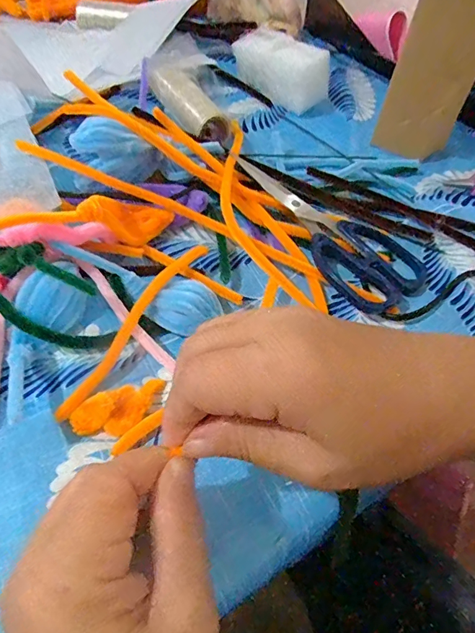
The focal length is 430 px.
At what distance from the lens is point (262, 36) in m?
0.455

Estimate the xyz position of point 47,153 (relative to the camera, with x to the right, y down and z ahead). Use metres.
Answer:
(-0.141, -0.121, 0.319)

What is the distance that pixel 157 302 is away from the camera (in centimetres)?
26.9

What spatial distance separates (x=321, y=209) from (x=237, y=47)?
258 millimetres

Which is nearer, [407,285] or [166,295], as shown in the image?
[166,295]

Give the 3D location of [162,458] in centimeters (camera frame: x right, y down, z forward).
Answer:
(-2.9, 5.5, 16.7)

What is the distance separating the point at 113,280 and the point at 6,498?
0.137 m

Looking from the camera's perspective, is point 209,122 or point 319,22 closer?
point 209,122

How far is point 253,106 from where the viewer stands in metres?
0.464

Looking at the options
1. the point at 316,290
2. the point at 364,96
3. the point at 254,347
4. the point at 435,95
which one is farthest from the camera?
the point at 364,96

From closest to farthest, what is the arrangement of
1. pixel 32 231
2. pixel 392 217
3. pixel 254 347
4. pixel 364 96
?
1. pixel 254 347
2. pixel 32 231
3. pixel 392 217
4. pixel 364 96

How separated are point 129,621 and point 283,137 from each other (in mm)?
400

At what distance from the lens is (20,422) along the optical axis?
0.229 metres

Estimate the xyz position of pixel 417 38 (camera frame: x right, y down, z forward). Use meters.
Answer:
(0.149, -0.231, 0.357)

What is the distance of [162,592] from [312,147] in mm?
381

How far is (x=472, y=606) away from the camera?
37.0cm

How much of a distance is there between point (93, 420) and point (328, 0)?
1.866 ft

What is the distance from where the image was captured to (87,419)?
22.7 centimetres

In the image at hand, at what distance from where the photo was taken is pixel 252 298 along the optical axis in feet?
0.968

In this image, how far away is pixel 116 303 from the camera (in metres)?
0.272

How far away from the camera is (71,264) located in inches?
11.04

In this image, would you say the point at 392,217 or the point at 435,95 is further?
the point at 435,95

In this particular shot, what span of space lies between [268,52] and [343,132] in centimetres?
12.1
